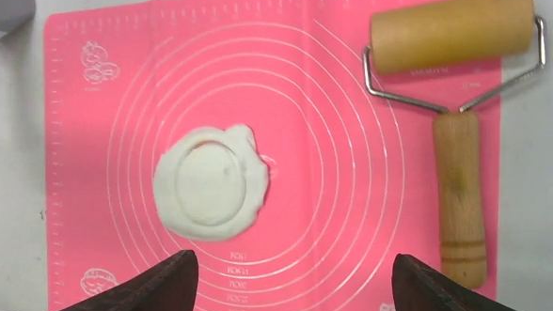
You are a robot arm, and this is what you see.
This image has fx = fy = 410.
Operator: If a robot misplaced the rounded handle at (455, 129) onto the dough's location, which direction in the image fixes it, right or left?
Robot: right
Operator: From the camera's viewpoint, would 'go left of the dough' be a good hint for finding the rounded handle?
Robot: no
Operator: Suppose the image is rotated 180 degrees. Which of the brown wooden rolling pin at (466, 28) or the rounded handle would end up nearer the top edge?
Robot: the rounded handle
